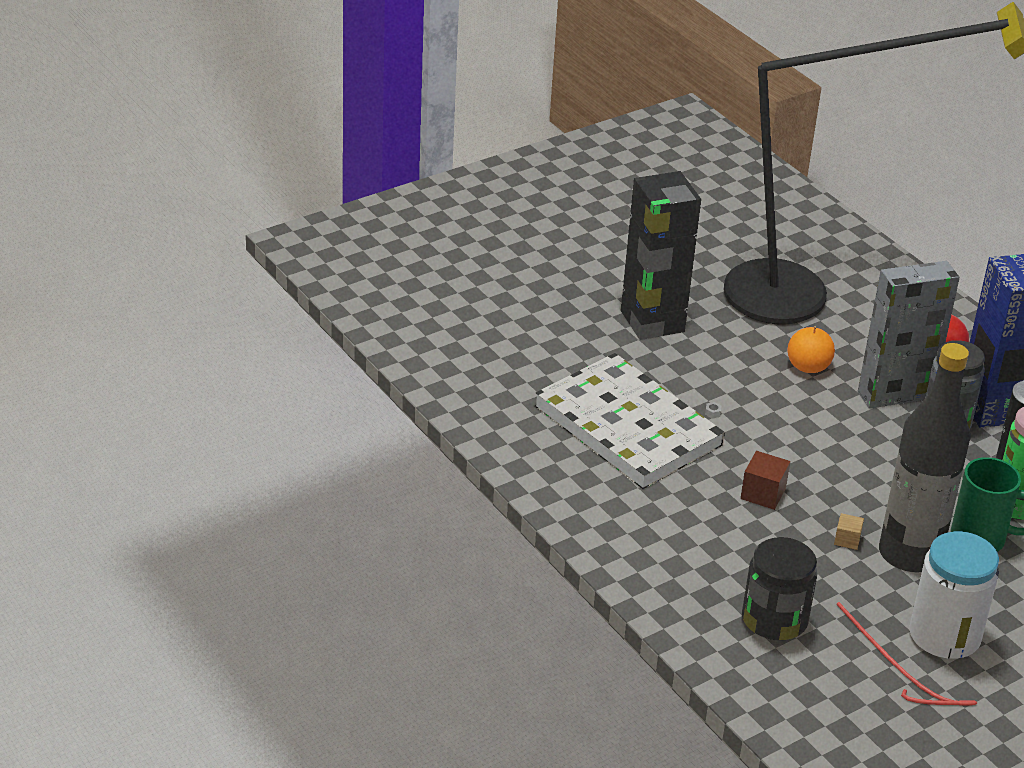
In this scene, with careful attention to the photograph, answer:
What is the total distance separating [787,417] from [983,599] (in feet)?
1.522

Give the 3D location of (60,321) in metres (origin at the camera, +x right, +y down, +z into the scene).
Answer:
(-0.881, -0.122, 4.198)

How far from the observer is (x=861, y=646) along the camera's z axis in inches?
96.34

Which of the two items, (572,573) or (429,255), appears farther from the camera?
(429,255)

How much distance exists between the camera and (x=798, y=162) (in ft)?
14.063

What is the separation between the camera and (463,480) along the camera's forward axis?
3.886m

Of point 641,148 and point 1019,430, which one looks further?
point 641,148

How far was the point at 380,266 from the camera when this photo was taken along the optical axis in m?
2.986

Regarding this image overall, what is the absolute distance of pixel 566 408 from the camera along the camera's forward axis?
2.723m

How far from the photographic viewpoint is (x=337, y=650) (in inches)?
139.20

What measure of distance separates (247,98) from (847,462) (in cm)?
252.6

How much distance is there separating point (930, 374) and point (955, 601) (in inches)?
18.93

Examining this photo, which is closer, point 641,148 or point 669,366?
point 669,366

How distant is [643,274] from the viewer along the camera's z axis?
9.269 ft

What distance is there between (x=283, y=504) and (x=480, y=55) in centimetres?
165.5

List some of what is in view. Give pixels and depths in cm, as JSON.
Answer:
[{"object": "block", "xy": [765, 480], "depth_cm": 260.4}, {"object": "book", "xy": [629, 420], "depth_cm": 271.1}]

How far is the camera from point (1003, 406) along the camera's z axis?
275.5 centimetres

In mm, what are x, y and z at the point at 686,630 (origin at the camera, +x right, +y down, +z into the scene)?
(199, 281, 2453)
